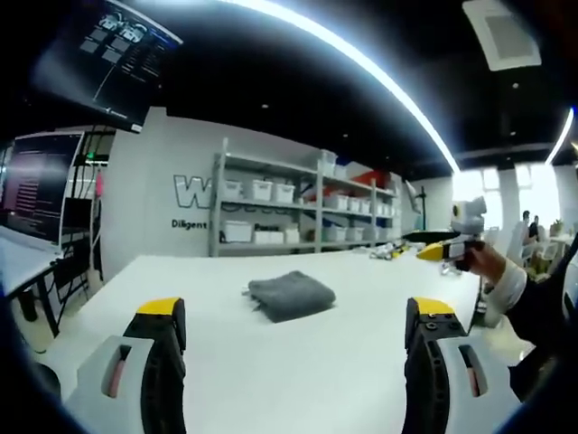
Please tell me the depth of pixel (385,161) as seen from the camera. Measure in feet.
Answer:
roughly 14.1 feet
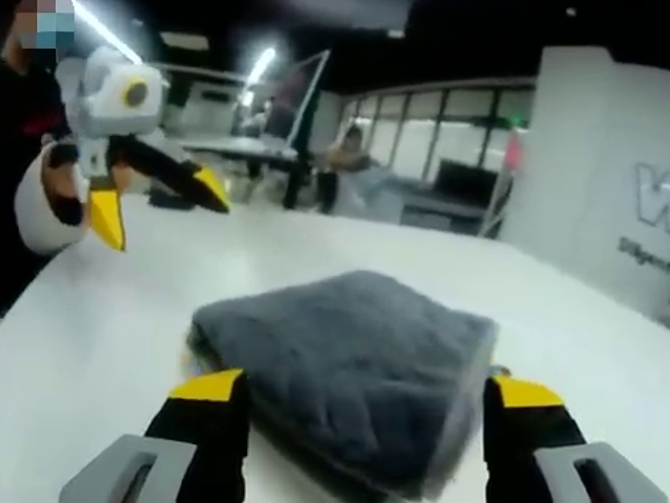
Please tell me the depth of pixel (117,383) as seen from the camera. Measure in feet.
Answer:
roughly 0.5 feet
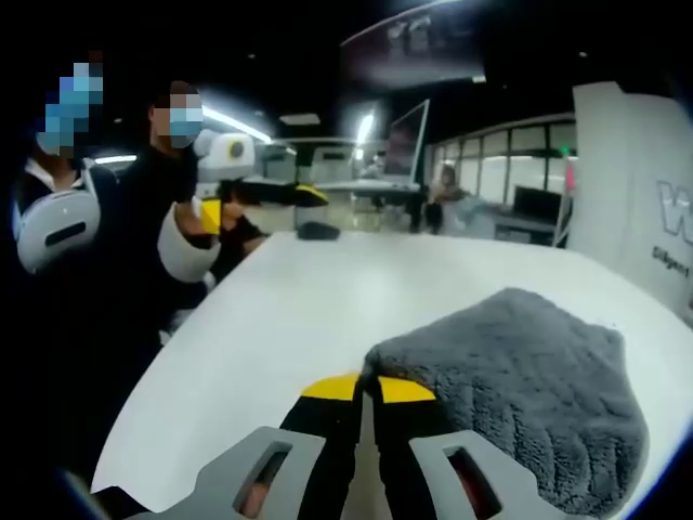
Please tell me the depth of pixel (369,187) as seen from the camera. Measure in feet.
Answer:
roughly 1.7 feet
